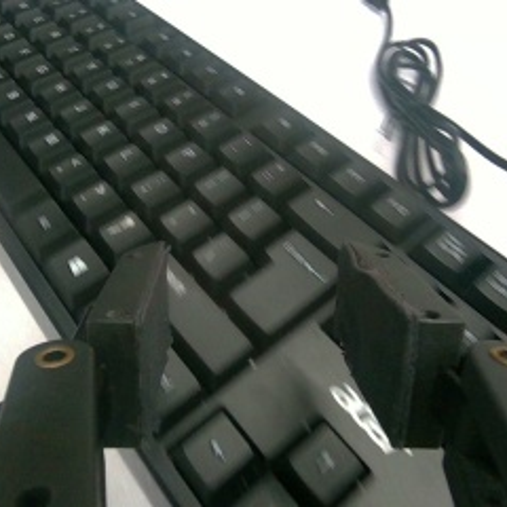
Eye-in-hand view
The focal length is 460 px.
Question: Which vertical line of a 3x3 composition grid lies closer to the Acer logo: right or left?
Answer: right

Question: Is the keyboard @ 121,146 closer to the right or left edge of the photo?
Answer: left

